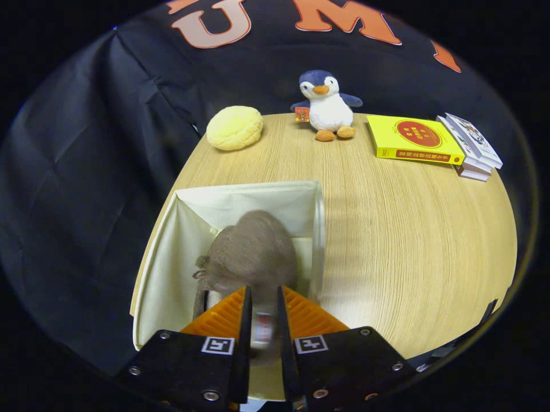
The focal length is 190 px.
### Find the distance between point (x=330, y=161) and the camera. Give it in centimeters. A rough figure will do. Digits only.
42

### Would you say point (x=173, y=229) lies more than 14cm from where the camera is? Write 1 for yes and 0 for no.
1

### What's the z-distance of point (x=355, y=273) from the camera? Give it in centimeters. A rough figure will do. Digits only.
28

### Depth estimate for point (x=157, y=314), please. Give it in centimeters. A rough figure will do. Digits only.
17

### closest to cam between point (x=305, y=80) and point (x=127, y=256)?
point (x=305, y=80)

